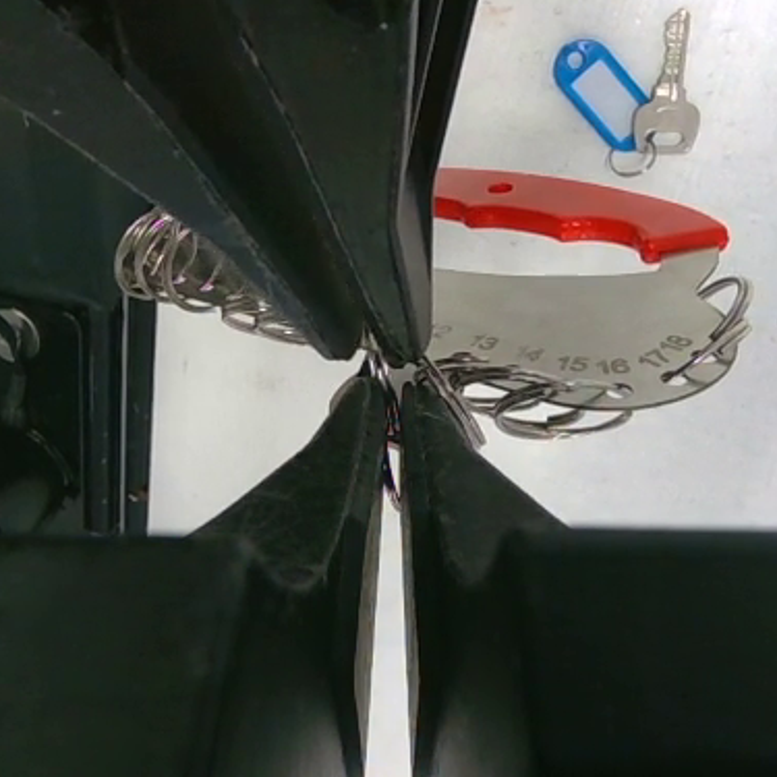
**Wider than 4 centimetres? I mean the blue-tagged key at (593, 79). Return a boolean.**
false

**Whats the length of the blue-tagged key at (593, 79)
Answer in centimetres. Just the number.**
3.9

